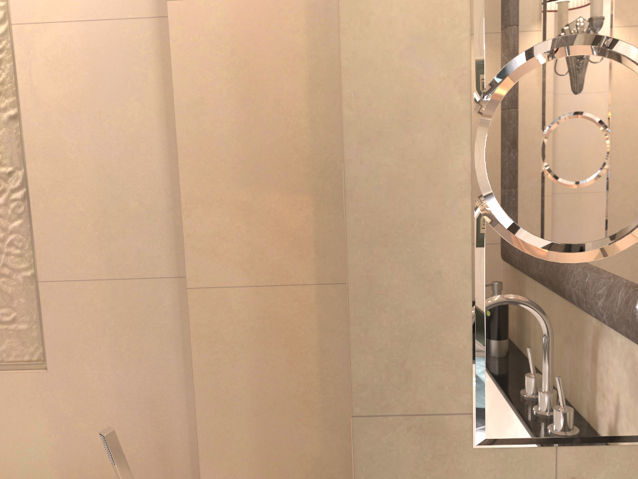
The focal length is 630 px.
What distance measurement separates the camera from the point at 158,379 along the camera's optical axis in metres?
1.66

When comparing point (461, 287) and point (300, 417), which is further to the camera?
point (300, 417)

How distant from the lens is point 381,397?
70 centimetres

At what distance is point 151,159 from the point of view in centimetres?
158

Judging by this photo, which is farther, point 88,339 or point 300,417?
point 88,339

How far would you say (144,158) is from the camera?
1584 millimetres

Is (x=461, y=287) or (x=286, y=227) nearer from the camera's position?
(x=461, y=287)

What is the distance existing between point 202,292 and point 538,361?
937mm

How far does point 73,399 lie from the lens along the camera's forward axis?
167 cm

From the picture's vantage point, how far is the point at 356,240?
0.68 metres

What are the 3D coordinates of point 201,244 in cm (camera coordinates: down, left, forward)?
(1, 27, 145)

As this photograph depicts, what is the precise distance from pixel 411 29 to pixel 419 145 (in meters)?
0.12

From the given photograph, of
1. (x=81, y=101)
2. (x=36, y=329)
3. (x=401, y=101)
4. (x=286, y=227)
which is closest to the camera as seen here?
(x=401, y=101)

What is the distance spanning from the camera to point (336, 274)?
1.45 meters

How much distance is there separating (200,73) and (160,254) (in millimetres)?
476

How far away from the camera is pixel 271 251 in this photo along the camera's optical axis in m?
1.45

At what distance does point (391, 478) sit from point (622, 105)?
47cm

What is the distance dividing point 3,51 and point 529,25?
1.40 metres

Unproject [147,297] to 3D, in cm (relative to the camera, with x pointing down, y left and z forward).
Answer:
(15, 44, 163)

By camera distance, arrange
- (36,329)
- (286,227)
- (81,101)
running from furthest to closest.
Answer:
1. (36,329)
2. (81,101)
3. (286,227)

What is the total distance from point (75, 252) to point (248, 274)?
0.49 meters

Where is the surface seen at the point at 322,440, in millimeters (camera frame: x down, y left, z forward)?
(478, -9, 1504)

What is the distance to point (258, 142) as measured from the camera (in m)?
1.42
